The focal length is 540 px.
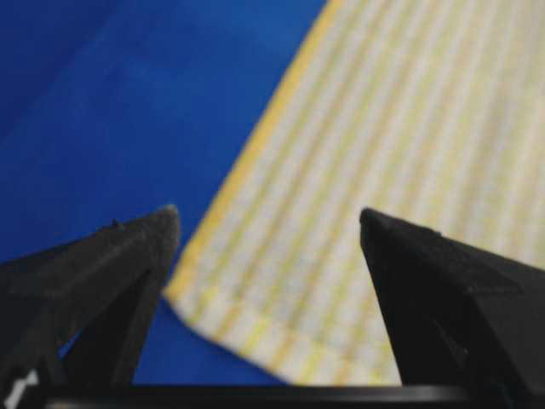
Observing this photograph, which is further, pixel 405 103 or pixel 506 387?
pixel 405 103

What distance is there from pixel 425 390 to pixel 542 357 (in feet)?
0.063

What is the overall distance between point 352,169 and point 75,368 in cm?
17.6

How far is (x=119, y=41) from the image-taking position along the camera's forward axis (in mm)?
298

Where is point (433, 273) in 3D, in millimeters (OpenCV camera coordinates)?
(33, 14, 106)

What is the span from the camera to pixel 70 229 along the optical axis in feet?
0.811

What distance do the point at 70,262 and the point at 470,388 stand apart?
0.078 meters

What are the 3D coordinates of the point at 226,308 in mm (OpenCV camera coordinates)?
(-16, 46, 233)

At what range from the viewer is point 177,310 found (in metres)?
0.232

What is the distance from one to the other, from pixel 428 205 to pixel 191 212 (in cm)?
11.3

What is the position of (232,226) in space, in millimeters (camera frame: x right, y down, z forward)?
(-14, 12, 250)

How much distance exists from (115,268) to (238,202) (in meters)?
0.143

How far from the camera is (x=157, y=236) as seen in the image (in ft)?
0.470

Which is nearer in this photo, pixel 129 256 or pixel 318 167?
pixel 129 256

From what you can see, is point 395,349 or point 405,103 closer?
point 395,349

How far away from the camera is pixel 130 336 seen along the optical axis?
0.429 ft

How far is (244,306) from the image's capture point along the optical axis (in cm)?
23.4

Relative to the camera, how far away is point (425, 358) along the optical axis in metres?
0.125

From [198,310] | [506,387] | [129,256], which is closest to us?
[506,387]

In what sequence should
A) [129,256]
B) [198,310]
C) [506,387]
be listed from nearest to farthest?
[506,387] < [129,256] < [198,310]

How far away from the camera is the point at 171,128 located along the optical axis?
10.82 inches

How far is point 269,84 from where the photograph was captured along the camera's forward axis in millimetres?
289

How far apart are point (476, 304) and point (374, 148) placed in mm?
189
